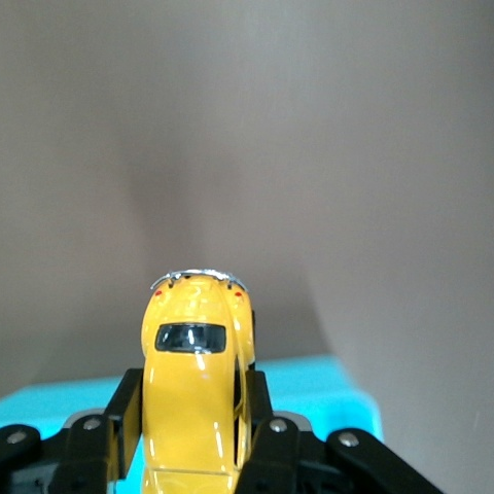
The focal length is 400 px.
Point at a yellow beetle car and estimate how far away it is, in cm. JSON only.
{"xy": [197, 328], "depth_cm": 14.4}
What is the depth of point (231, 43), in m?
0.332
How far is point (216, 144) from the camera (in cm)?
34.0
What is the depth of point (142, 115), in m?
0.347
